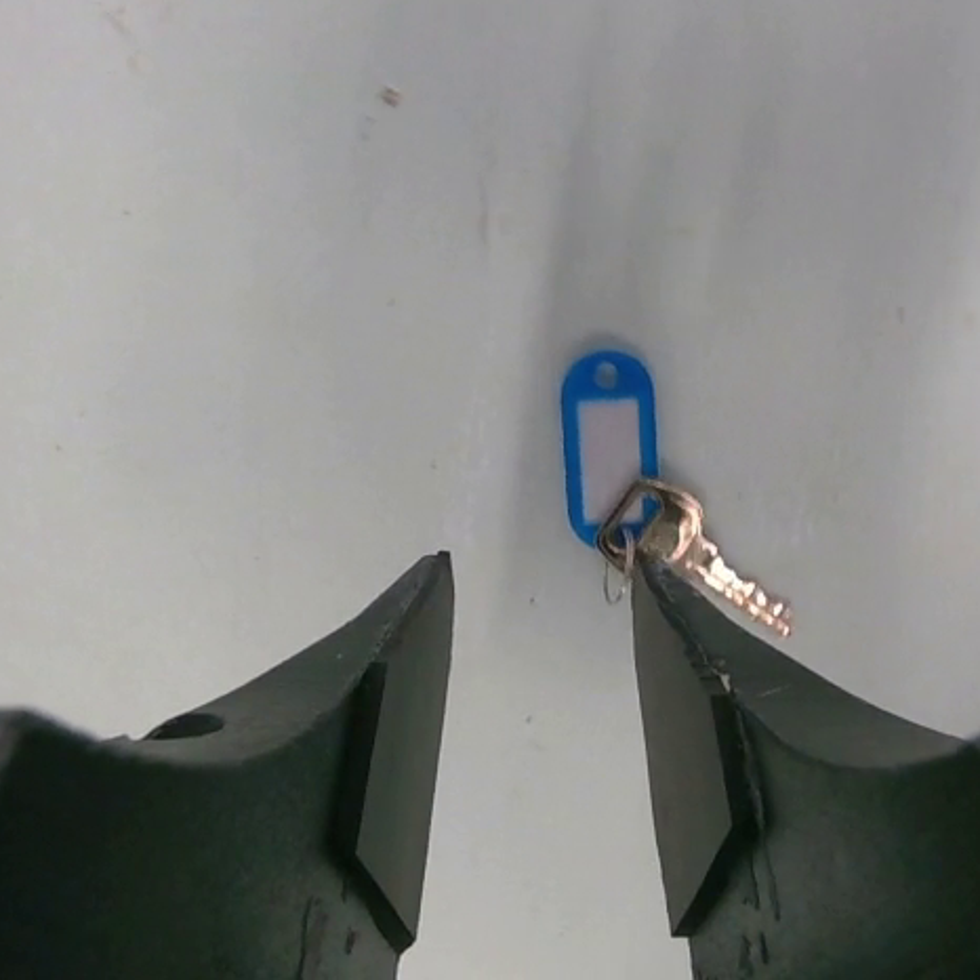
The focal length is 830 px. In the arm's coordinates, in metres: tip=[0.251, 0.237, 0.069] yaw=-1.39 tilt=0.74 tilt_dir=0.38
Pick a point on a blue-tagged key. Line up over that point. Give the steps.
Blue-tagged key: at (610, 448)
Where the gripper would land: (586, 510)
Offset right in the image ≈ 0.006 m
Offset up in the image ≈ 0.015 m
Image right, in the arm's axes = (cos(yaw), sin(yaw)) = (cos(-1.39), sin(-1.39)) = (0.180, -0.984)
Image up, in the arm's axes = (-sin(yaw), cos(yaw)) = (0.984, 0.180)
Move = offset right · image right + offset up · image up = 0.006 · (0.180, -0.984) + 0.015 · (0.984, 0.180) = (0.016, -0.003) m
New position = tip + move = (0.251, 0.237) + (0.016, -0.003) = (0.267, 0.234) m
Distance to move = √(0.016² + (-0.003)²) = 0.016 m
Lined up to begin with (within 0.02 m)? 0.016 < 0.02, so yes
